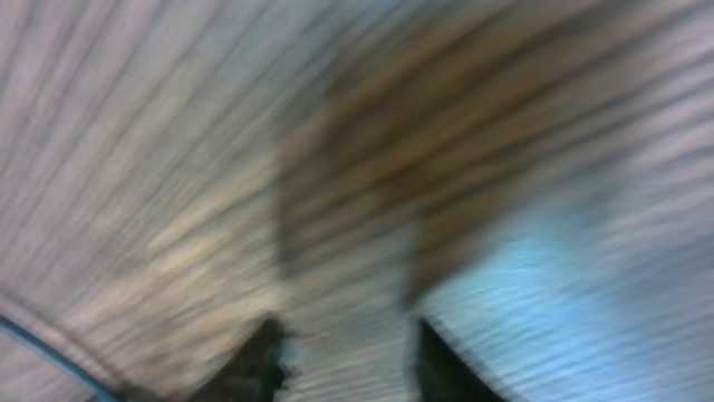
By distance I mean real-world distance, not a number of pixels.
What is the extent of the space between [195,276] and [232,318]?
0.76 inches

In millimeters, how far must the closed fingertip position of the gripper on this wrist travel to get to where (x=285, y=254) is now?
30

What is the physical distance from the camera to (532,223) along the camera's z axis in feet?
0.286

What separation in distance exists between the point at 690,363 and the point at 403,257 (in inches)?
3.11

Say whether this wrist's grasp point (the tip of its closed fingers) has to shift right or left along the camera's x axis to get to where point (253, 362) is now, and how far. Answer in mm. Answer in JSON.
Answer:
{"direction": "left", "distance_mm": 18}

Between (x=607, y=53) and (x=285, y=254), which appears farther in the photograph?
(x=285, y=254)

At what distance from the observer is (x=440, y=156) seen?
0.085m

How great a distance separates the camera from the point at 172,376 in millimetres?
144

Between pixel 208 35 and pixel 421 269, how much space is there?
3.13 inches

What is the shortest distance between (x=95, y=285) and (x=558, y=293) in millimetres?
152

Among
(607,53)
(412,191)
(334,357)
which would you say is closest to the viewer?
(607,53)

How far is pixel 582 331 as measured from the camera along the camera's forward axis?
9.6 cm

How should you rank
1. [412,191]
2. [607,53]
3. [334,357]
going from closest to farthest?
[607,53] < [412,191] < [334,357]

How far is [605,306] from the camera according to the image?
0.302ft

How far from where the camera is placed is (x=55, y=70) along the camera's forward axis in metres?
0.097

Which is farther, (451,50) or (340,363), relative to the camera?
(340,363)

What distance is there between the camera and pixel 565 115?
0.076 metres

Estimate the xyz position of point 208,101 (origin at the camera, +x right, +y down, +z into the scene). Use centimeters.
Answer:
(-3.7, -2.5, 9.2)

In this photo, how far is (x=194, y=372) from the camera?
0.457 feet

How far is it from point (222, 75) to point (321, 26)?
0.028 metres

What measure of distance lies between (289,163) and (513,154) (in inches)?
2.13

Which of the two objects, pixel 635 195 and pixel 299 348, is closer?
pixel 635 195

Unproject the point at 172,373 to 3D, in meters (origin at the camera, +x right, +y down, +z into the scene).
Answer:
(-0.072, 0.069, 0.143)

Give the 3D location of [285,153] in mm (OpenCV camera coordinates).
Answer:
(-18, -12, 93)

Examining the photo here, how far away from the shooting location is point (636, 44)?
68 mm

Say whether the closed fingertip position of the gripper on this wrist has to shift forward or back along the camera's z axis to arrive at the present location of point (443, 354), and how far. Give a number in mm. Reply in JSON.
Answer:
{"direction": "back", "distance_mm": 24}

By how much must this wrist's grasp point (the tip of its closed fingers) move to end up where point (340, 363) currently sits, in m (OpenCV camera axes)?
(-0.004, 0.020, 0.026)
